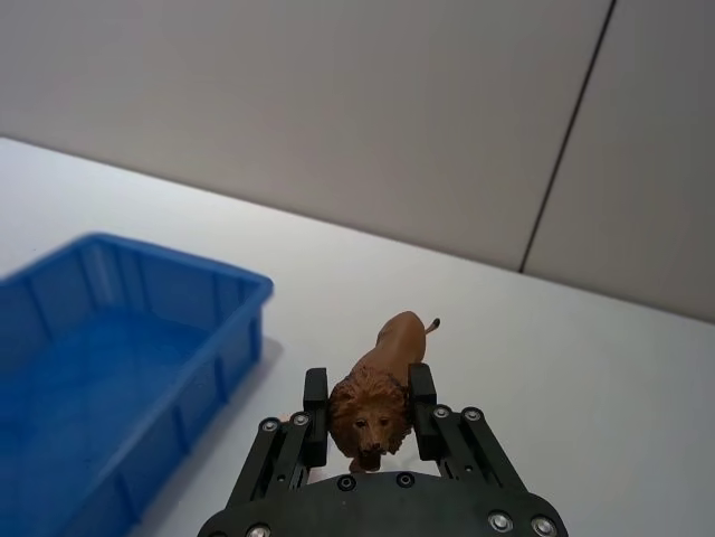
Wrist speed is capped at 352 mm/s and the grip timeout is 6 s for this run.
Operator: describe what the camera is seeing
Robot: A black two-finger gripper is around a brown toy lion on a white surface, with a blue plastic bin to the left and a pale panelled wall behind.
Operator: Guess how far the surface at 65,469 is from the lens. Roughly is fine. Say it as you would aloud.
Robot: twenty-seven centimetres
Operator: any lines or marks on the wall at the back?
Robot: Yes, a thin dark seam runs diagonally down its right side.
Operator: Could you work out the distance between the lion at 383,387 and the surface at 215,251? Roughly is fine. Say it as you would aloud.
Robot: thirty-nine centimetres
Operator: Between the lion at 383,387 and the surface at 464,45, which is nearer the lens?
Robot: the lion at 383,387
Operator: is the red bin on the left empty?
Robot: The bin on the left is blue, not red, and the part in view looks empty.
Operator: Distance of the surface at 656,178 from the lens? Roughly is fine. Say it as you would aloud.
Robot: forty-three centimetres
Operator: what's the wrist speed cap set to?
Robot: 352 mm/s
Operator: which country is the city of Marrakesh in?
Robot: Morocco
